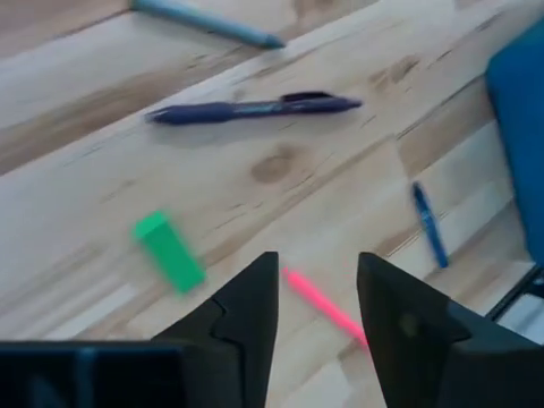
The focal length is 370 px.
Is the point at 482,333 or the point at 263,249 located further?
the point at 263,249

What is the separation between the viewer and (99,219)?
199mm

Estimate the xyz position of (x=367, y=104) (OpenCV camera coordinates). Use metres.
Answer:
(0.070, -0.073, 0.266)

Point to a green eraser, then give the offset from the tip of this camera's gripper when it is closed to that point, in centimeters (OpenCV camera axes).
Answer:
(170, 252), offset (-7.4, 0.7, 10.4)

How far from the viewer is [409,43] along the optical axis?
0.275 metres

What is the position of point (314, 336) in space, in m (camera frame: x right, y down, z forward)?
(0.032, 0.099, 0.273)

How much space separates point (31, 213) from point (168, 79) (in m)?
0.097

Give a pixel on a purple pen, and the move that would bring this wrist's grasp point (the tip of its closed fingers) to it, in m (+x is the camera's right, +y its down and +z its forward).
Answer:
(254,110), offset (-0.026, -0.076, 0.113)

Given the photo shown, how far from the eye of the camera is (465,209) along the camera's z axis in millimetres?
331

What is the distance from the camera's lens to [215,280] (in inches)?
9.15

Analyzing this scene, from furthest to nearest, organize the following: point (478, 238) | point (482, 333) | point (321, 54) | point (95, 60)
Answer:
1. point (478, 238)
2. point (321, 54)
3. point (95, 60)
4. point (482, 333)

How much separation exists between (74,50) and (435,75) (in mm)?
256

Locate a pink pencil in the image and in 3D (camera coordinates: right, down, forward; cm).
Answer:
(324, 305), at (3.9, 7.5, 26.9)

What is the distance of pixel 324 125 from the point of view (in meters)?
0.252

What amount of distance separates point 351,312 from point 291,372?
0.211 feet

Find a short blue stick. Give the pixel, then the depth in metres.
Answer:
(431, 224), 0.307 metres

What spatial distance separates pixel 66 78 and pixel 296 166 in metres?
0.138

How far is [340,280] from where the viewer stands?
27.6cm

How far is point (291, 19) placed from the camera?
0.231m

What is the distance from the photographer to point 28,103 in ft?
0.588
